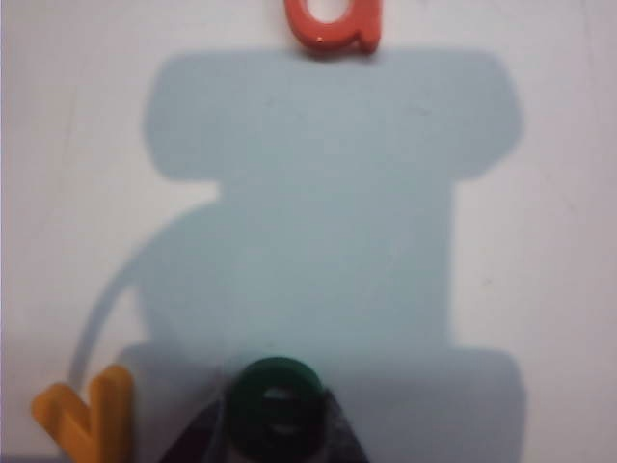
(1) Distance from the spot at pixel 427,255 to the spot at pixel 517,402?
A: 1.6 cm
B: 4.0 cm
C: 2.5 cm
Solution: B
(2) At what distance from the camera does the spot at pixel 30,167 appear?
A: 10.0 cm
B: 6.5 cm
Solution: A
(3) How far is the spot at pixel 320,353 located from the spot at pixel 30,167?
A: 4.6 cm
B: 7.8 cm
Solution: B
